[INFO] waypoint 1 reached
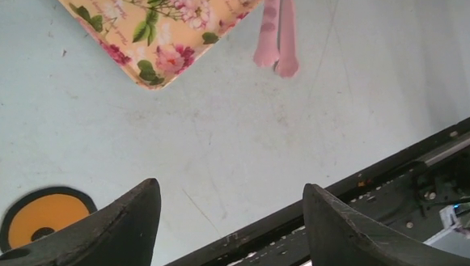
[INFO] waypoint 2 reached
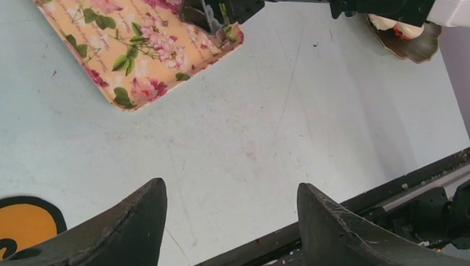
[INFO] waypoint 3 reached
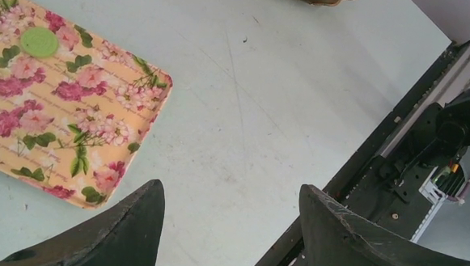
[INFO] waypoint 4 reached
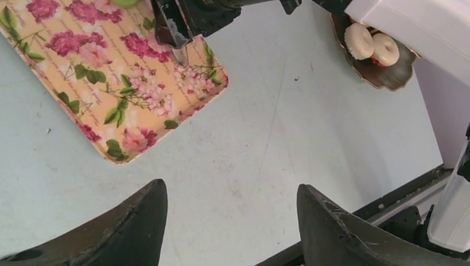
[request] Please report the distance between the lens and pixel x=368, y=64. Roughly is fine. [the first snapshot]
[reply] 49 centimetres
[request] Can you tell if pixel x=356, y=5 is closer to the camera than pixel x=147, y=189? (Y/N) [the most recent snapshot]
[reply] N
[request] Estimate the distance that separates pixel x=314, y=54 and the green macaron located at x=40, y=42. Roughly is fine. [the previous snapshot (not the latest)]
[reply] 42 centimetres
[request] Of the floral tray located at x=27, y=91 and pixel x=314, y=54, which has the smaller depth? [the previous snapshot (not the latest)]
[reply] the floral tray located at x=27, y=91
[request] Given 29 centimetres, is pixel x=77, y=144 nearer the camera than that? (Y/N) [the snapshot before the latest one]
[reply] N
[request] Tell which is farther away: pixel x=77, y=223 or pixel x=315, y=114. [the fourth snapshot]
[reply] pixel x=315, y=114
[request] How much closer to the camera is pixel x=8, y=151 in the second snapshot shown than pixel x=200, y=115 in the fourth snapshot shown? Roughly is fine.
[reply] 16 centimetres
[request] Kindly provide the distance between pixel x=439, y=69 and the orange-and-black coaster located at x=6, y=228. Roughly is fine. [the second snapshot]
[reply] 81 centimetres
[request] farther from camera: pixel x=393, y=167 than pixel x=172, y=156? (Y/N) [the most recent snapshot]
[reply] Y
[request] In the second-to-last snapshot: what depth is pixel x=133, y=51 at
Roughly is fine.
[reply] 51 centimetres
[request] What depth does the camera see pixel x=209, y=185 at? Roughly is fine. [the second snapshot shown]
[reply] 43 centimetres
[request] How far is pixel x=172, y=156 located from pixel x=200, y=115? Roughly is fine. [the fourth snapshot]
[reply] 7 centimetres
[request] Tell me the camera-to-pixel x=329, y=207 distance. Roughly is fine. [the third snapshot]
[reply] 11 centimetres
